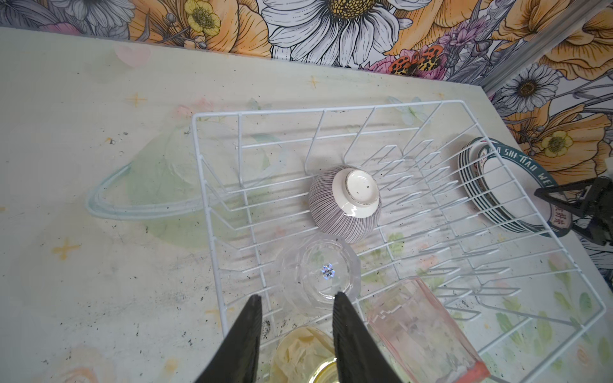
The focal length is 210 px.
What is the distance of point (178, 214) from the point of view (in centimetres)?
29.0

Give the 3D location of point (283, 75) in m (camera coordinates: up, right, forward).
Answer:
(0.214, -0.032, 0.453)

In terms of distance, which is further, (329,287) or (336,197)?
(336,197)

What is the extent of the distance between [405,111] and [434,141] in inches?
3.69

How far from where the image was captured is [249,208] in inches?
12.54

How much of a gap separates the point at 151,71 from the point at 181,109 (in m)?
0.090

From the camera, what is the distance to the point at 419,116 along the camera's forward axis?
20.61 inches

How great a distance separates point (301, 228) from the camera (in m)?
0.329

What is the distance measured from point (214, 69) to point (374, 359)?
1.529 ft

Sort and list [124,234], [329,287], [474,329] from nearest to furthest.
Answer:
1. [329,287]
2. [124,234]
3. [474,329]

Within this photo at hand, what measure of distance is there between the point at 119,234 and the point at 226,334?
7.98 inches

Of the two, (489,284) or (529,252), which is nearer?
(489,284)

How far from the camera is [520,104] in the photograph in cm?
63.8

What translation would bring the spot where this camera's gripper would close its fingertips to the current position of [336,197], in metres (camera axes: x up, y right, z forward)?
(0.035, 0.051, 0.192)

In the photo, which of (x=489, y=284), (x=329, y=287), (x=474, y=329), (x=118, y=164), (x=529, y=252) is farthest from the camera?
(x=529, y=252)

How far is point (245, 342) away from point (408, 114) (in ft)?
1.858

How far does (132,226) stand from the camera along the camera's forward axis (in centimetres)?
27.0

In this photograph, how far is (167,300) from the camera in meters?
0.250

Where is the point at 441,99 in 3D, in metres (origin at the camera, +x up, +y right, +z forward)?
(0.213, 0.386, 0.580)

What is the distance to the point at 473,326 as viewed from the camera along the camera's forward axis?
0.341 metres

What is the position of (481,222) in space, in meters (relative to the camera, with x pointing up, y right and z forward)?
(-0.074, 0.372, 0.438)

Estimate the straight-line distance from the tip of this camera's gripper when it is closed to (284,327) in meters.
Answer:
0.212

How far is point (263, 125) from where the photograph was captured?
387mm

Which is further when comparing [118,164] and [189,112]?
[189,112]

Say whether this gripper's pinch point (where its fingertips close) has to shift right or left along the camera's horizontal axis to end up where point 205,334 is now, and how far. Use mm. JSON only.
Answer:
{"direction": "left", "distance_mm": 106}

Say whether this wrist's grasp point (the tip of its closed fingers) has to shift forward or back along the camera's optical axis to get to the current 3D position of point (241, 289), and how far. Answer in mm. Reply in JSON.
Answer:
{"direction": "forward", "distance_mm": 180}

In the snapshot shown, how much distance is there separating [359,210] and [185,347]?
0.251m
